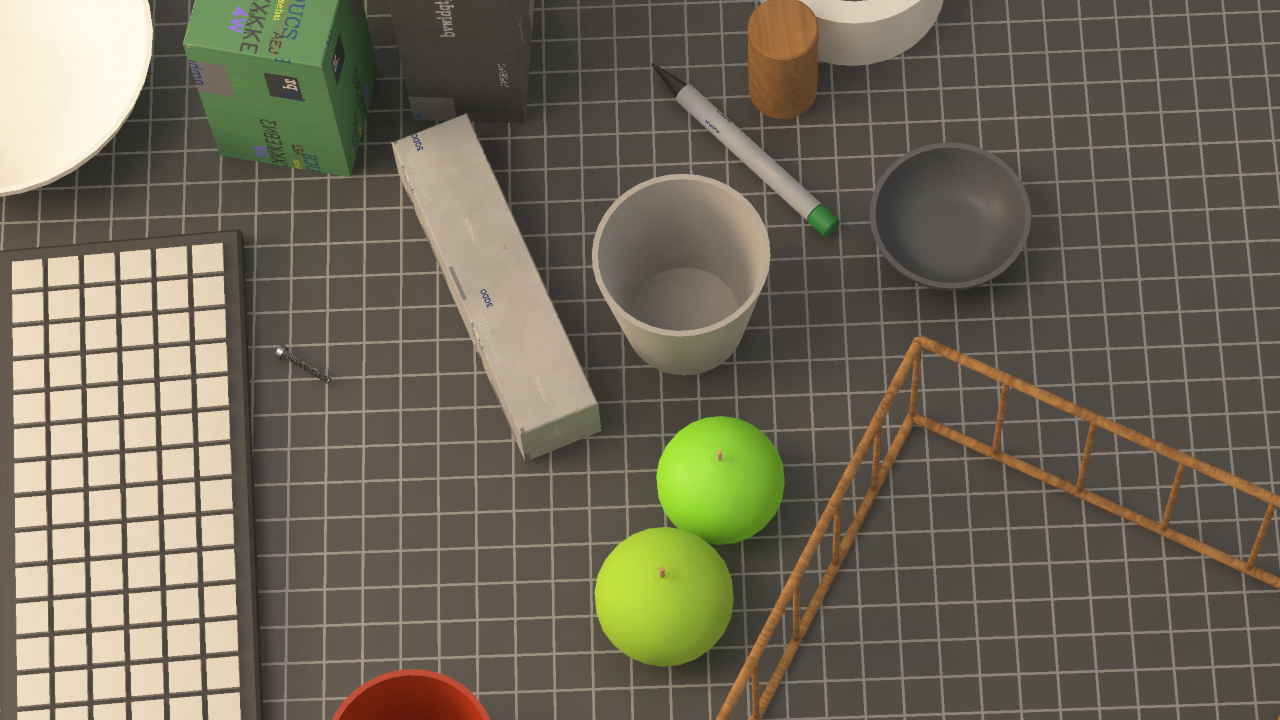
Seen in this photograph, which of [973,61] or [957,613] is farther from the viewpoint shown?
[973,61]

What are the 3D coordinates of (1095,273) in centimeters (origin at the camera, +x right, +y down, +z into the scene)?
(23.8, -4.5, 182.2)

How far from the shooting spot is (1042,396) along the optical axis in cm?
168.3

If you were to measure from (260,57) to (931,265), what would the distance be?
366 mm

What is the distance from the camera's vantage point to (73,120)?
187.3cm

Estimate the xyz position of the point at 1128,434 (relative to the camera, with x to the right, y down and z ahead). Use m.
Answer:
(0.235, 0.036, 1.673)

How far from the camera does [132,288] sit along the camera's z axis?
5.972 ft

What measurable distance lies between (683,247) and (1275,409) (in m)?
0.32

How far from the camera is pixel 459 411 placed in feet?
5.92

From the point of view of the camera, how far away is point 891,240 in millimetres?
1822

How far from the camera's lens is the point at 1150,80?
186.5 cm

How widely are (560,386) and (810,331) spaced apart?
5.55 inches

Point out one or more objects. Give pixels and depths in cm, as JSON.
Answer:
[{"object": "cylinder", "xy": [782, 58], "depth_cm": 180.0}, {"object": "cup", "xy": [682, 269], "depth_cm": 182.7}]

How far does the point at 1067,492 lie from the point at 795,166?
231 mm

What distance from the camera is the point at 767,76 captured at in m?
1.82

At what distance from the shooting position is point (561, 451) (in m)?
1.79

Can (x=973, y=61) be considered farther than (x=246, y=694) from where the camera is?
Yes
